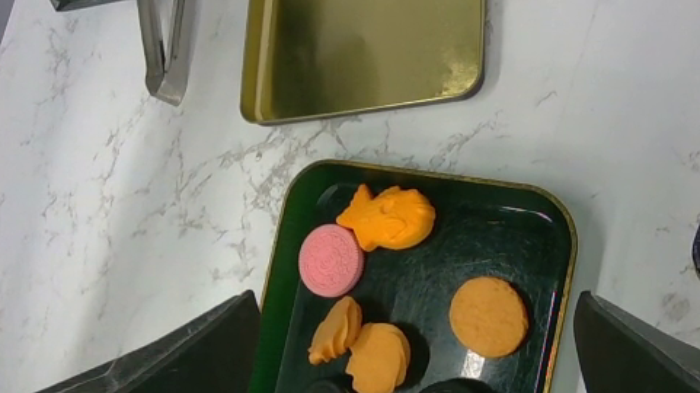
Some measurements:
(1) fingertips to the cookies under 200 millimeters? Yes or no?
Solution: Yes.
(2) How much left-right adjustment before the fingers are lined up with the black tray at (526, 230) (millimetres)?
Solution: 59 millimeters to the right.
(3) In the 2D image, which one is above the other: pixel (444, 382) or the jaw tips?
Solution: The jaw tips.
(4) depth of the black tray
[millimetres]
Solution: 304 millimeters.
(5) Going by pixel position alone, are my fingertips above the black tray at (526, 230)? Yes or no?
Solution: No.
